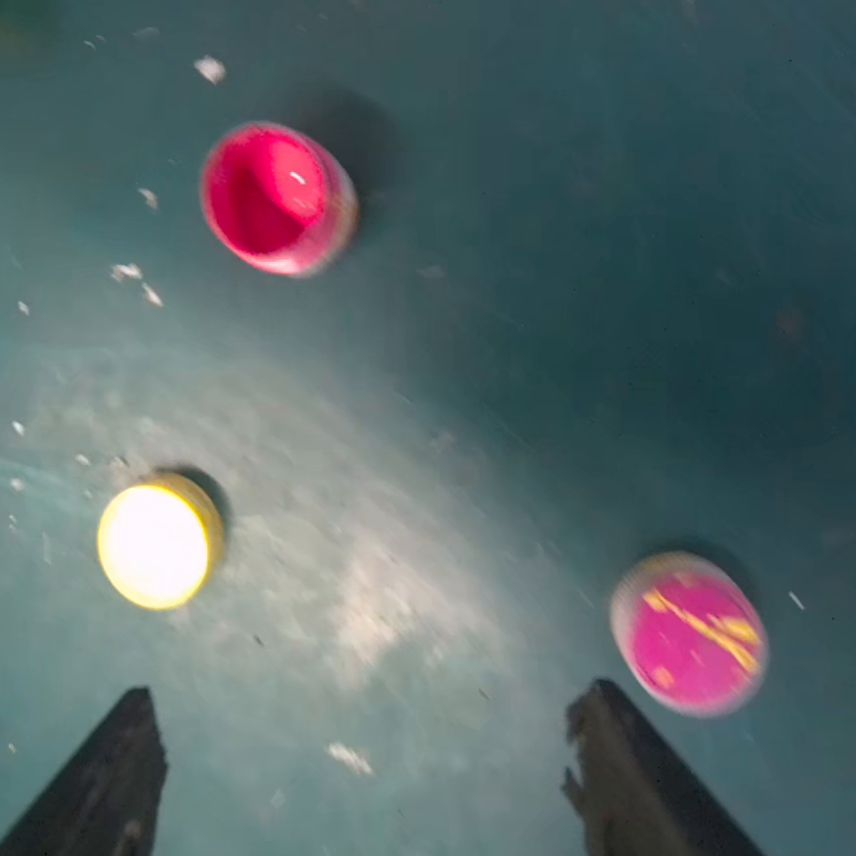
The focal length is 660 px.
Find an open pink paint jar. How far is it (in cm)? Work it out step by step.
Pixel: (278, 196)
Edge pixels: (234, 253), (321, 147)
Span in the image = √((321 - 234)² + (253 - 147)²) = 137 px
True span ≈ 3.2 cm
Depth = focal length · true span / span in the image = 660 · 3.2 / 137 = 15.4 cm
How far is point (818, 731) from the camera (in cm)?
17.1
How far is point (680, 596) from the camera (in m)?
0.164
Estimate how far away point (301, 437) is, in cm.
18.9
